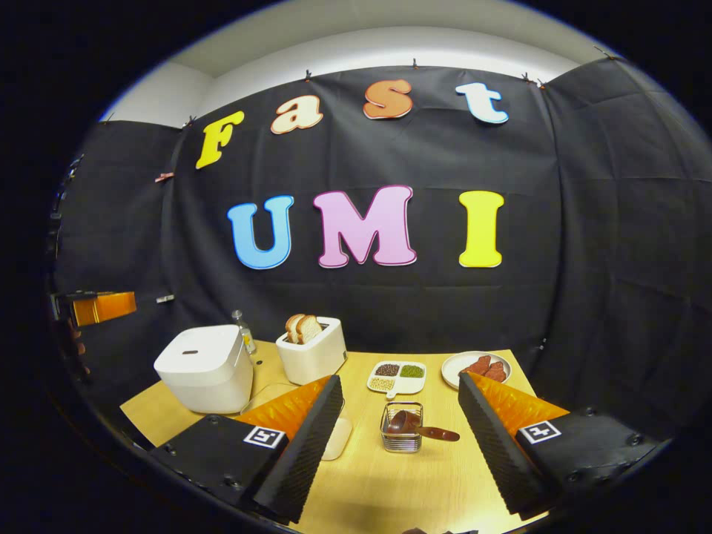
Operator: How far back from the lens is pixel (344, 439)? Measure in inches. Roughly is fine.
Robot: 14 in
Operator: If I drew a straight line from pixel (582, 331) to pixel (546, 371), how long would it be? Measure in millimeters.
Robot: 277 mm
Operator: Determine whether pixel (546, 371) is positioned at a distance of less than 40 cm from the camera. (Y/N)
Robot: N
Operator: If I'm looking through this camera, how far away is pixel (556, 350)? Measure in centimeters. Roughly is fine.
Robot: 62 cm
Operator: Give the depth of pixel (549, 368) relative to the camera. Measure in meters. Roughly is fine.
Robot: 0.63 m
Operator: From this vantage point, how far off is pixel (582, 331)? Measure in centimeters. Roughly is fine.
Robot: 51 cm
